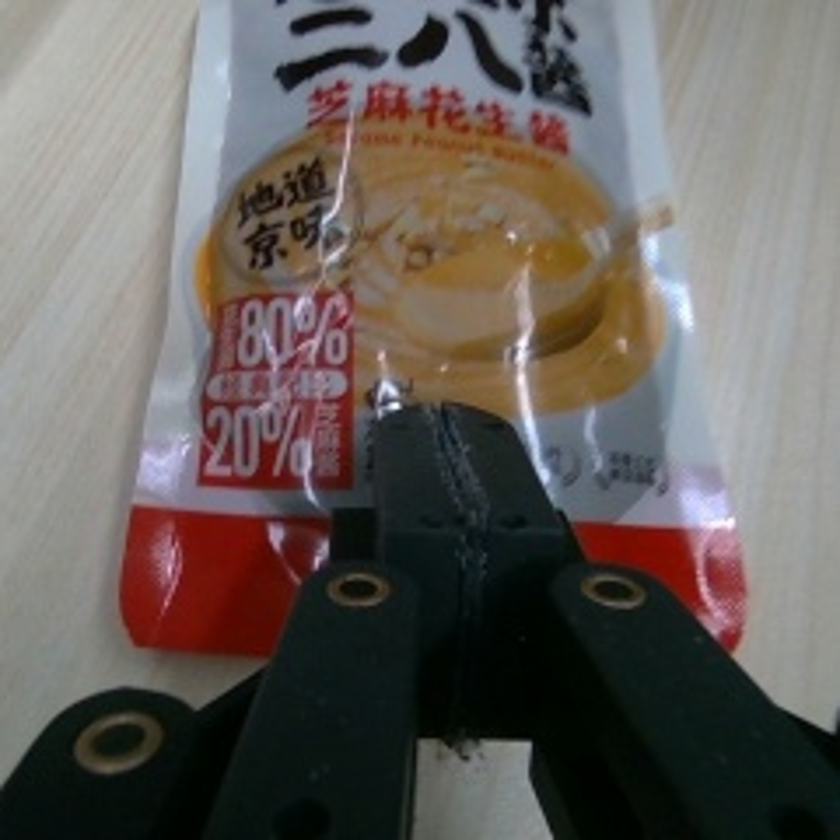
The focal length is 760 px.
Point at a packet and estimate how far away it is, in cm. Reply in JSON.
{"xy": [425, 225], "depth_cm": 11.8}
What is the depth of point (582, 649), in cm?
6.2
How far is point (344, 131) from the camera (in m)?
0.123
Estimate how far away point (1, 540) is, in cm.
11.4
